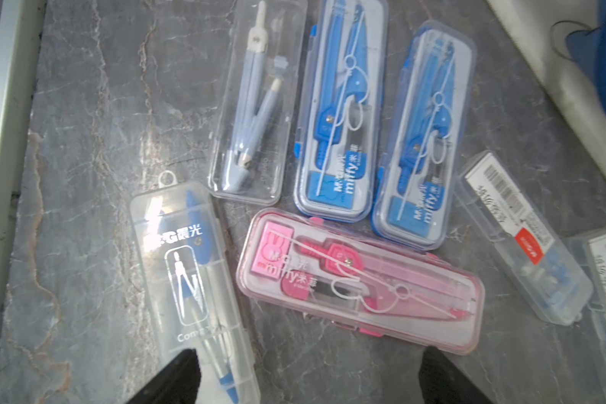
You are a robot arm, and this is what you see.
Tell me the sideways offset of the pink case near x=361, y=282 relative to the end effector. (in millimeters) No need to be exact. 34 right
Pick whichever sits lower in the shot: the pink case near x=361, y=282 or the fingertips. the fingertips
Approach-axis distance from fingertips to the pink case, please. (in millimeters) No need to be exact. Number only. 64
